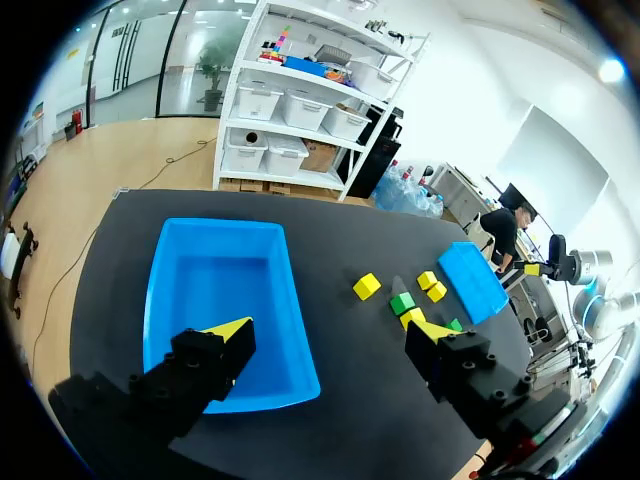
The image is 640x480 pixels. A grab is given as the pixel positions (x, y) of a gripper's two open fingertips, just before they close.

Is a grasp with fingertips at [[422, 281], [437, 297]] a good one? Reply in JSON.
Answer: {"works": false, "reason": "too_narrow"}

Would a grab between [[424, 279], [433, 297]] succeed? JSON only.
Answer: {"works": false, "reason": "too_narrow"}

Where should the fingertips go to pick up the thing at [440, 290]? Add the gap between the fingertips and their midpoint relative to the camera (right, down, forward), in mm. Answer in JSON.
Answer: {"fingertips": [[416, 273], [440, 301]], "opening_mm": 88, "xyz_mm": [226, 98, 436]}

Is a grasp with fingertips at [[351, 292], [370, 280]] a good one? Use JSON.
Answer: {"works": true}

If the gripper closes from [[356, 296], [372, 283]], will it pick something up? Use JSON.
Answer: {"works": true}

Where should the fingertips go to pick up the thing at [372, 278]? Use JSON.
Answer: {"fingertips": [[344, 284], [382, 297]]}

